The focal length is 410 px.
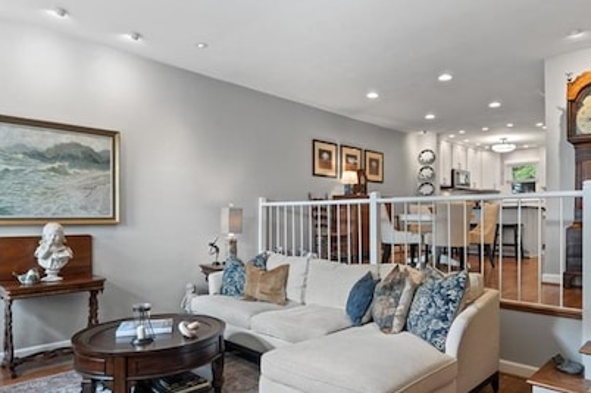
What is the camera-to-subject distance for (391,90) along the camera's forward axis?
18.1 ft

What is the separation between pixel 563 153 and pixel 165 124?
14.2ft

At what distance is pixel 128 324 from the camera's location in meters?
2.90

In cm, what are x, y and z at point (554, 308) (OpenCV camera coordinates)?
(194, 83, 284)

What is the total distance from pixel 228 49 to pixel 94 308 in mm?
2779

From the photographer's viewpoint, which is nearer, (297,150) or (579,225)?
(579,225)

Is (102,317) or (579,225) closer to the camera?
(579,225)

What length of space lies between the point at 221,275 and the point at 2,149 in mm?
2136

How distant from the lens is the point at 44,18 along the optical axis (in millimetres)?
3900

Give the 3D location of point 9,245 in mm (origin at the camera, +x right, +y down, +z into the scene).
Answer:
(-2430, 436, 3820)

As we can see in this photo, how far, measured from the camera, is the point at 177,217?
486cm

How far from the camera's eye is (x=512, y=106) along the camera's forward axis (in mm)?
6165

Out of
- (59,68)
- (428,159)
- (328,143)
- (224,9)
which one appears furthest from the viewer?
(428,159)

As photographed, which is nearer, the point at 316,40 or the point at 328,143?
the point at 316,40

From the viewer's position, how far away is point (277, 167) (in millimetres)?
5836

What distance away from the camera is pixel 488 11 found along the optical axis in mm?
3335

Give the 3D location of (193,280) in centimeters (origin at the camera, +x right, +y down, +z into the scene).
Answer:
(-117, 100, 493)

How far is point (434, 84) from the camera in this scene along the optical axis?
5.22m

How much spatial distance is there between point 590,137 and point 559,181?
546 mm

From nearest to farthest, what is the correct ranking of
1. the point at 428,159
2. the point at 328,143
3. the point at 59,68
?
1. the point at 59,68
2. the point at 328,143
3. the point at 428,159

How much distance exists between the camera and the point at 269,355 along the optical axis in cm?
234

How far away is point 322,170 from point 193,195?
2210 millimetres

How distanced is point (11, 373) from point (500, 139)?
9005 millimetres
